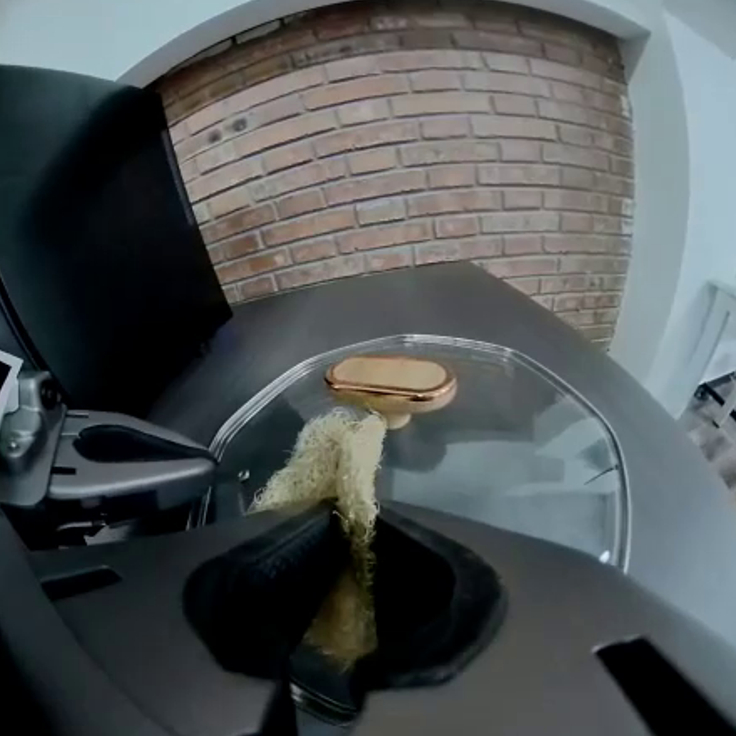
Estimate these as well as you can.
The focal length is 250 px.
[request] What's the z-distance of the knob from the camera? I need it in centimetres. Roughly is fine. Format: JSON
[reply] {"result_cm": 13}
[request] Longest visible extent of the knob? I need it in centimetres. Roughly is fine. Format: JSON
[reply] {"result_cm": 7}
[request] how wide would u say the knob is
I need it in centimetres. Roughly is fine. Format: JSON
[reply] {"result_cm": 4}
